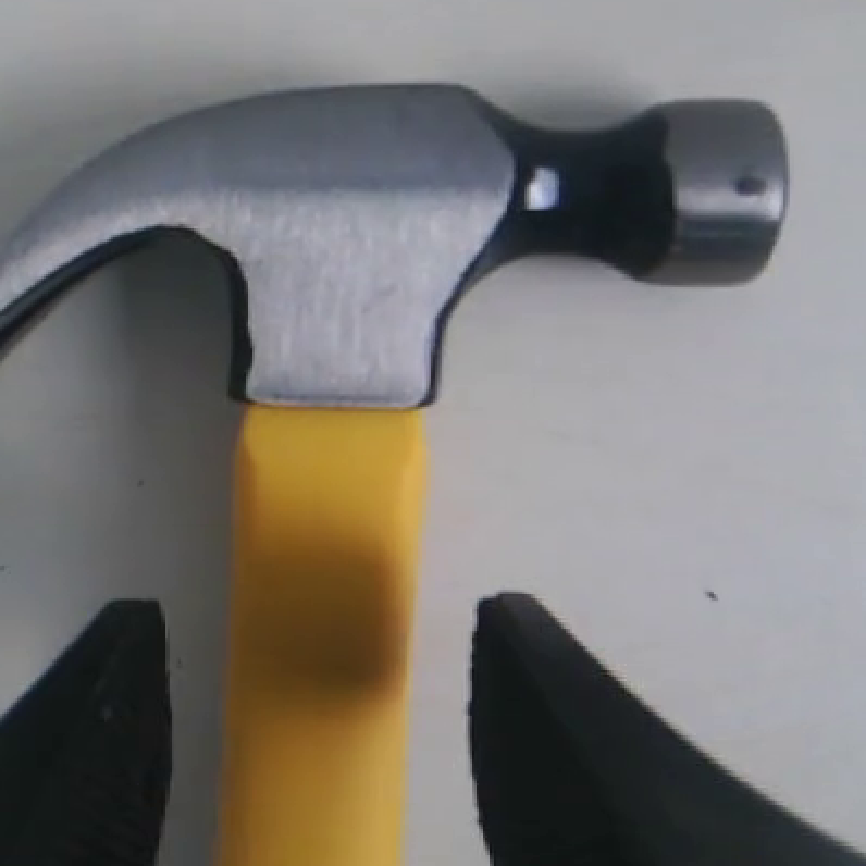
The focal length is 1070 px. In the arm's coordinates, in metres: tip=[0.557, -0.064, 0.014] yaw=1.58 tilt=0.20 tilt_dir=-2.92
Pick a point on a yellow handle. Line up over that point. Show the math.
Yellow handle: at (325, 638)
Going straight down, the gripper lands at: (324, 659)
Error right in the image ≈ 0.000 m
Error up in the image ≈ 0.003 m
Image right, in the arm's axes = (cos(yaw), sin(yaw)) = (cos(1.58), sin(1.58)) = (-0.009, 1.000)
Image up, in the arm's axes = (-sin(yaw), cos(yaw)) = (-1.000, -0.009)
Move = error right × image right + error up × image up = 0.000 × (-0.009, 1.000) + 0.003 × (-1.000, -0.009) = (-0.003, 0.000) m
New position = tip + move = (0.557, -0.064) + (-0.003, 0.000) = (0.554, -0.064) m
Distance to move = √((-0.003)² + 0.000²) = 0.003 m
Lined up before moving (within 0.02 m)? 0.003 < 0.02, so yes
